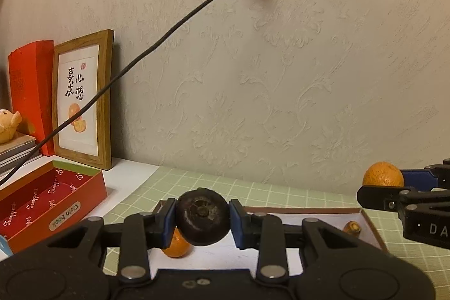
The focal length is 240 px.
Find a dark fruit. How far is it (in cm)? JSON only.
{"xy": [201, 217], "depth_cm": 13.8}
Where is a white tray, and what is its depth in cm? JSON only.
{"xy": [365, 217], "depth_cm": 29.9}
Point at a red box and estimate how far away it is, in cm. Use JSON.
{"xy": [41, 205], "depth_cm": 40.6}
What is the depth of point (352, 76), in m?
0.380
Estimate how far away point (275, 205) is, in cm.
41.7
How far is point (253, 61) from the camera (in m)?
0.446
